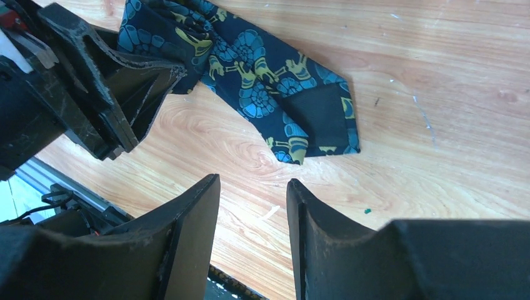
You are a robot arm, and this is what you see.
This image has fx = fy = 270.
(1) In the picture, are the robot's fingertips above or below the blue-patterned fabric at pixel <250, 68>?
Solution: below
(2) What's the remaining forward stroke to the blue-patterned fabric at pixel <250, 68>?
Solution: 11.2 cm
